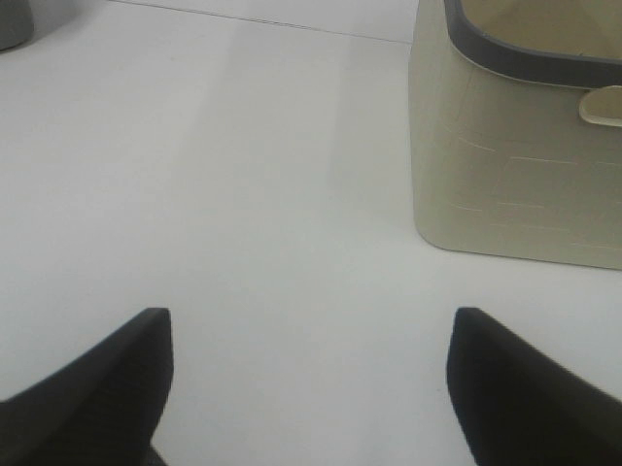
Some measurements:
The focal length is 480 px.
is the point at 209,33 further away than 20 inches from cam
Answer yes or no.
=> Yes.
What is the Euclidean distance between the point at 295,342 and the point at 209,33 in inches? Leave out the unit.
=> 18.2
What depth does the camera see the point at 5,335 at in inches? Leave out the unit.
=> 14.9
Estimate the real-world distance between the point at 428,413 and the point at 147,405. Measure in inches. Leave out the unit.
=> 11.5
